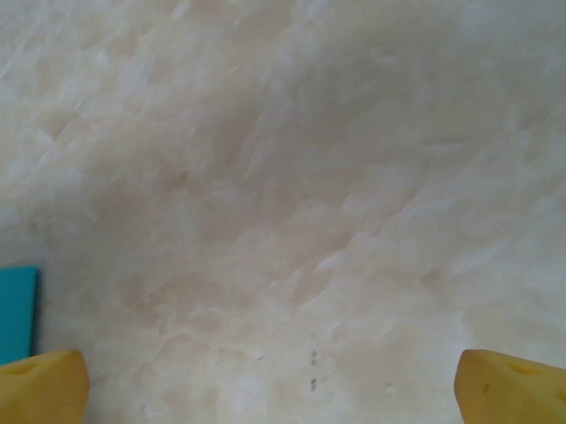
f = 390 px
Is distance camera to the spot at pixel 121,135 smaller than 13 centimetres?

nope

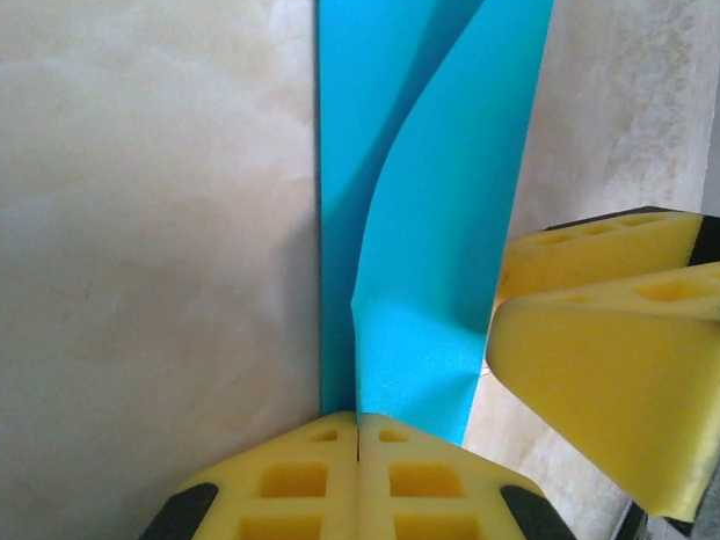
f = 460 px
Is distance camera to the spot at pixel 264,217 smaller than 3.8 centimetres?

nope

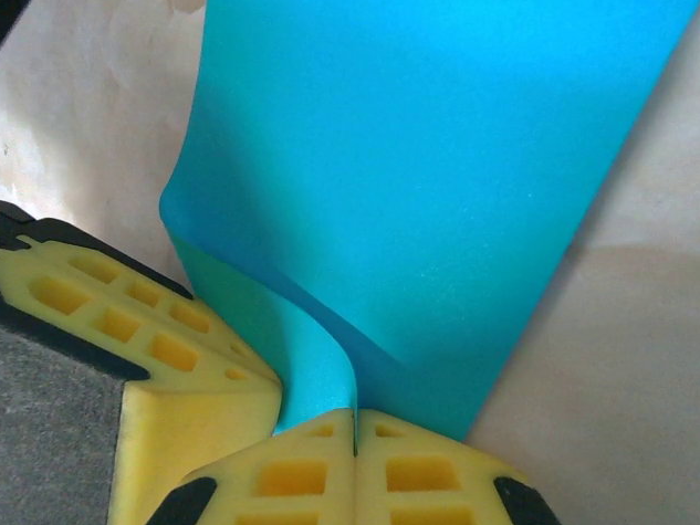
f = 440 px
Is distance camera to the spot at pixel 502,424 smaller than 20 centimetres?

yep

